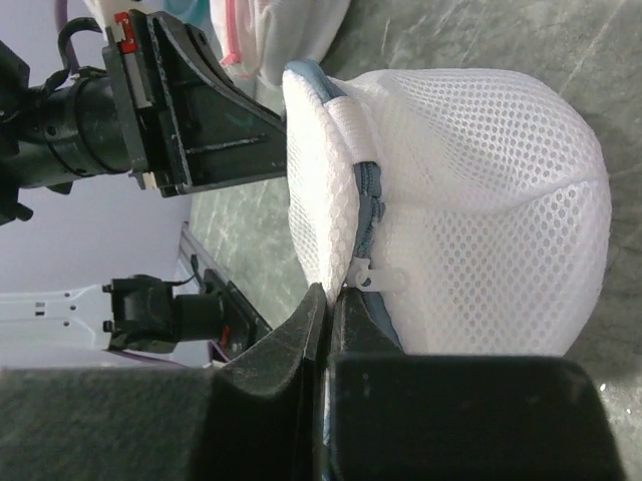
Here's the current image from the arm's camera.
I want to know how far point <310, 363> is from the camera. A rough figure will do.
Estimated at 82 mm.
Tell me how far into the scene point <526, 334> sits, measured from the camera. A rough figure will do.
Around 153 mm.
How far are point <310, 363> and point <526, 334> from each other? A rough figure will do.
Around 105 mm.
